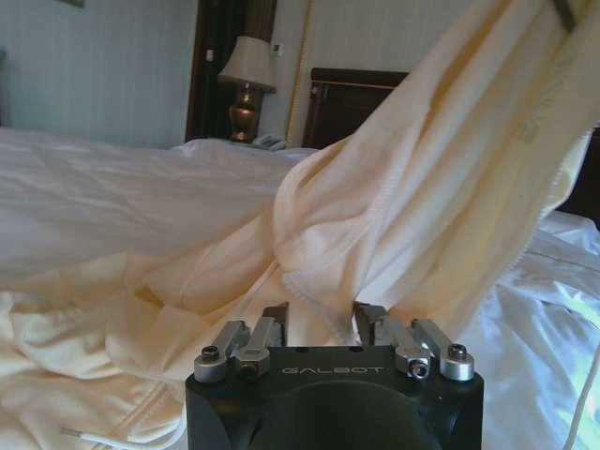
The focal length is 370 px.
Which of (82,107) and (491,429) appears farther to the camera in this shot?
(82,107)

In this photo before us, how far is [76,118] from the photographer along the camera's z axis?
313.7 centimetres

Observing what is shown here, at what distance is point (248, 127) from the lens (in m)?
2.758

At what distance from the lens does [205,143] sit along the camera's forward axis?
1.765 m

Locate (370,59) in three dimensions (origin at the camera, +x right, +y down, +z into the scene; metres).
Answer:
(0.414, -1.029, 2.214)

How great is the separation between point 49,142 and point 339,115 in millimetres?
1610

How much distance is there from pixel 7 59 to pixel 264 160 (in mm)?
2567

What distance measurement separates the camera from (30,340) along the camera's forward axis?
23.2 cm

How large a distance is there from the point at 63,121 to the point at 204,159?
2.202m

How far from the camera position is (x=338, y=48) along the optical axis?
2370 mm

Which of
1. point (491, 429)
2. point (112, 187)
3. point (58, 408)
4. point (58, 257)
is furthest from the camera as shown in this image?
point (112, 187)

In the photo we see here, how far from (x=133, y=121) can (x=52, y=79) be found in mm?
695

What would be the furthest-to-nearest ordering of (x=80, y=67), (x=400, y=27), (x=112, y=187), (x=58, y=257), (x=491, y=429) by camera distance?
1. (x=80, y=67)
2. (x=400, y=27)
3. (x=112, y=187)
4. (x=58, y=257)
5. (x=491, y=429)

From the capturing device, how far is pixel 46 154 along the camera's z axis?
42.50 inches

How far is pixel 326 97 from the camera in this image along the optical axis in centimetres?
240.5

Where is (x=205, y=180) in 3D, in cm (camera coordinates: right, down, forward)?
(-30.4, -15.7, 116.7)

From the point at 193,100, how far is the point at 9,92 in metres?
1.474

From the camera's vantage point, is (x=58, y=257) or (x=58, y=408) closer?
(x=58, y=408)

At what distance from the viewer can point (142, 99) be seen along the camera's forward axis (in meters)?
3.460

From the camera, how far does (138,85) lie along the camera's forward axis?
339.0 centimetres

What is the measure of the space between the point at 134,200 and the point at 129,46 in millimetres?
3122

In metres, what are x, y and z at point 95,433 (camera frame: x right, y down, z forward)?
(-0.123, 0.121, 0.217)
